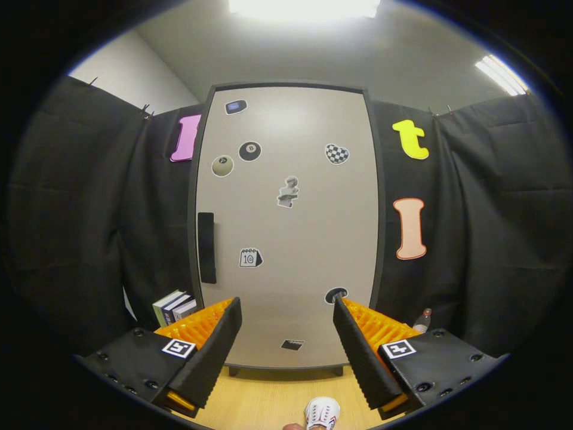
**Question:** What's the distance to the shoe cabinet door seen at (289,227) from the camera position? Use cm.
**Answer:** About 35.2 cm from the camera.

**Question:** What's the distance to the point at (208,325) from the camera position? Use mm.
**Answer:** It's 91 mm away.

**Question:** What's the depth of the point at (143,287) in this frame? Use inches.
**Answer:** About 32.5 in.

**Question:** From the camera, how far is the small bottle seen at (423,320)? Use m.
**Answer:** I'd say 0.629 m.

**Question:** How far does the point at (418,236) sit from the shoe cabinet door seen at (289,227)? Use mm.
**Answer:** Straight line: 744 mm.

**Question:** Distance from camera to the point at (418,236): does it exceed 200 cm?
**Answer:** nope

